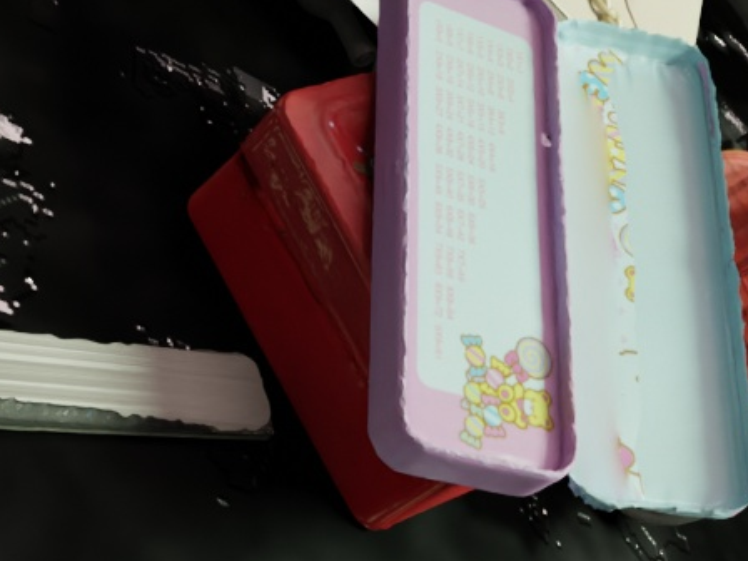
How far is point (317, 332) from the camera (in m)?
0.552
